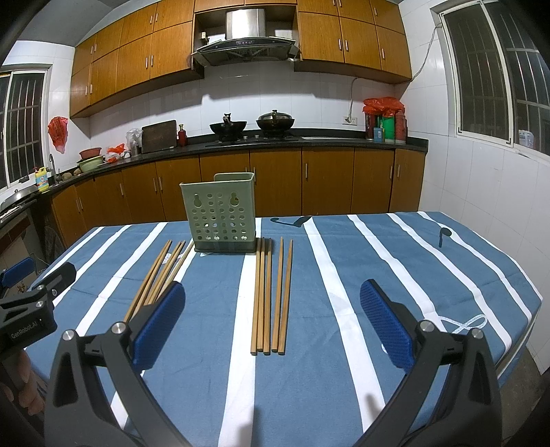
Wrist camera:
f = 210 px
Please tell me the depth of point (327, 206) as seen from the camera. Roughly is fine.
167 cm
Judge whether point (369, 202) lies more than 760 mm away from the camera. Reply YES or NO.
YES
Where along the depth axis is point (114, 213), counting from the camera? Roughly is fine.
158 cm
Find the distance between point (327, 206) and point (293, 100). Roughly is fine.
109 cm
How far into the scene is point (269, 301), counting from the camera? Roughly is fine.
29 cm
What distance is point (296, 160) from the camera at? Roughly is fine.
151 cm
